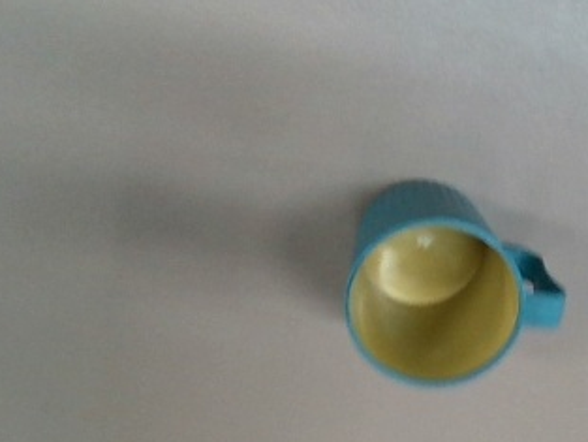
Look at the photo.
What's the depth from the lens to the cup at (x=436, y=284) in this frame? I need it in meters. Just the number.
0.40

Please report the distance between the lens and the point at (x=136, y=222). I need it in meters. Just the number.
0.42

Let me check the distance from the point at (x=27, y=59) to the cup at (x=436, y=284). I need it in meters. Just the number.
0.24

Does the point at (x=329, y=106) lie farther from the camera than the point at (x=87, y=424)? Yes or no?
No

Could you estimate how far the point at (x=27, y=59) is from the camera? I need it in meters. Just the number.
0.40

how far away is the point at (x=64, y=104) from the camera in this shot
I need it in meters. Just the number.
0.40

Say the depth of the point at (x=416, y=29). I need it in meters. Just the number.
0.37

